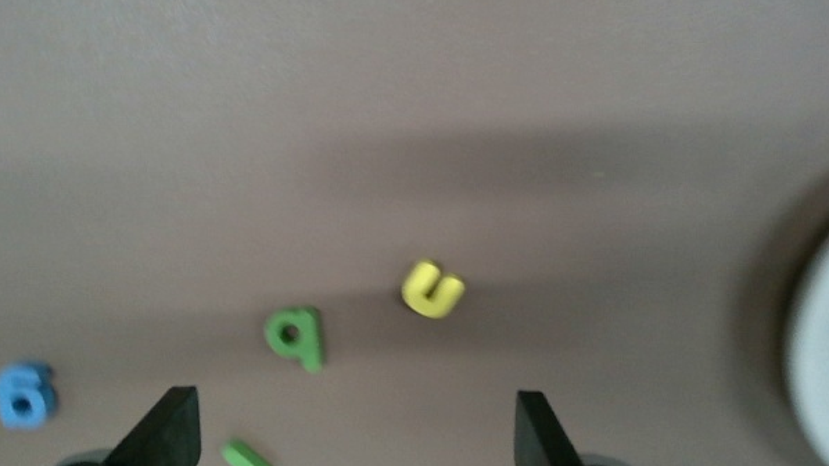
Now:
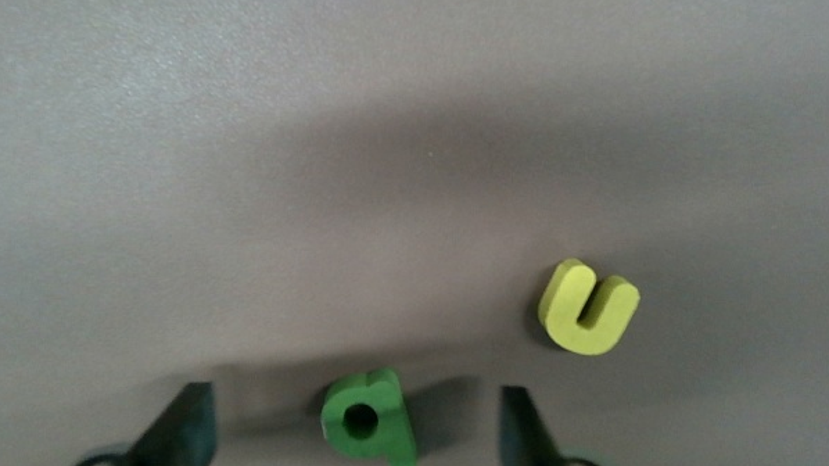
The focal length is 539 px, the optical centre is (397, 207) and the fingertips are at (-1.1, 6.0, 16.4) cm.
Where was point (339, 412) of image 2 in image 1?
[277, 327]
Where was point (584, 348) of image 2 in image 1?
[427, 313]
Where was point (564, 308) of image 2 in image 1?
[418, 288]
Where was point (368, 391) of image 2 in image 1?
[296, 318]
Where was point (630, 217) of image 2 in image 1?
[465, 240]
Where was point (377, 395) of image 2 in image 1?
[302, 322]
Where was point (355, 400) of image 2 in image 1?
[288, 322]
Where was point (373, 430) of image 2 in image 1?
[297, 341]
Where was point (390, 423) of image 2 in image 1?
[308, 339]
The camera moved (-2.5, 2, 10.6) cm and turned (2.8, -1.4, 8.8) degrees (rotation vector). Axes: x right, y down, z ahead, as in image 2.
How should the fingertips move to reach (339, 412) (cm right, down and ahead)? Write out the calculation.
In image 1: (277, 327)
Lens distortion: small
Corrected for the turn = (277, 327) rotated by (-2.8, 1.4, -8.8) degrees = (311, 370)
Shift in y = 370 - 412 = -42 px
Pixels from centre = 370 - 207 = 163 px
Depth = (focal length * move down - pixels from centre * move ahead) / shift = (539 * 2 - 163 * 10.6) / (-42) = (1078 - 1727.8) / (-42) = -649.8 / (-42) = 15.5 cm
Right of the camera = (x - centre x) * depth / focal length = (339 - 397) * 15.5 / 539 = -1.7 cm
Down from the camera = (y - centre y) * depth / focal length = (412 - 207) * 15.5 / 539 = 5.9 cm
Offset = (right, down, depth) - fingertips = (-1.7, 5.9, 15.5) - (-1.1, 6.0, 16.4) = (-0.6, -0.1, -0.9) cm
Between the fingers? yes
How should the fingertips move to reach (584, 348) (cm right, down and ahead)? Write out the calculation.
In image 1: (427, 313)
Lens distortion: small
Corrected for the turn = (427, 313) rotated by (-2.8, 1.4, -8.8) degrees = (459, 334)
Shift in x = 459 - 584 = -125 px
Pixels from centre = 459 - 397 = 62 px
Depth = (focal length * move right - pixels from centre * move ahead) / shift = (539 * (-2.5) - 62 * 10.6) / (-125) = (-1347.5 - 657.2) / (-125) = -2004.7 / (-125) = 16.0 cm
Right of the camera = (x - centre x) * depth / focal length = (584 - 397) * 16.0 / 539 = 5.6 cm
Down from the camera = (y - centre y) * depth / focal length = (348 - 207) * 16.0 / 539 = 4.2 cm
Offset = (right, down, depth) - fingertips = (5.6, 4.2, 16.0) - (-1.1, 6.0, 16.4) = (6.7, -1.8, -0.4) cm
Between the fingers? no
